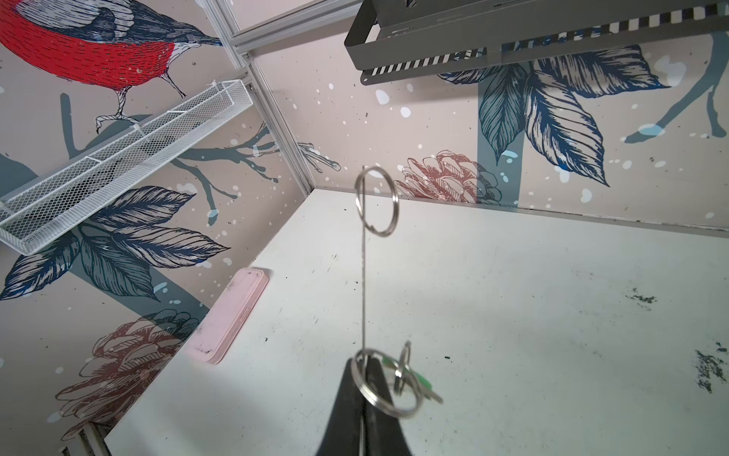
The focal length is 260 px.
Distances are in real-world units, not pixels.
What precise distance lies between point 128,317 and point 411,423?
2.000 feet

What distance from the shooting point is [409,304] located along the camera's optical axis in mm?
485

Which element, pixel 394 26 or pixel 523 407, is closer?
pixel 523 407

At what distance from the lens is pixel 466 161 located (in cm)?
58.3

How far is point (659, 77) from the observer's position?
359 mm

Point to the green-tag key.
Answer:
[422,381]

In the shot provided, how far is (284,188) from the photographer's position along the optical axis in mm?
847

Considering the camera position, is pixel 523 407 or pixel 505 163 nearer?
pixel 523 407

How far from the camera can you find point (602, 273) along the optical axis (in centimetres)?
42.0

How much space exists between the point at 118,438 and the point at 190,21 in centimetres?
80.4

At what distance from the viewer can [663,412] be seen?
0.299m

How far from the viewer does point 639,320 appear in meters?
0.363

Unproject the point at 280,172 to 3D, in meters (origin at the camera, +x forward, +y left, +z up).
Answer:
(0.824, 0.267, 0.155)

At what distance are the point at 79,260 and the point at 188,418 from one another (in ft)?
1.127

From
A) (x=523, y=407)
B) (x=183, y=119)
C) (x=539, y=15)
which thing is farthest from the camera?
(x=183, y=119)

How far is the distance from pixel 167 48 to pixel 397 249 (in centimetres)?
64.0

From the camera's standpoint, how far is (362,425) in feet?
0.242

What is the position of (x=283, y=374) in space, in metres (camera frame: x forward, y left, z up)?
(0.465, 0.146, -0.255)
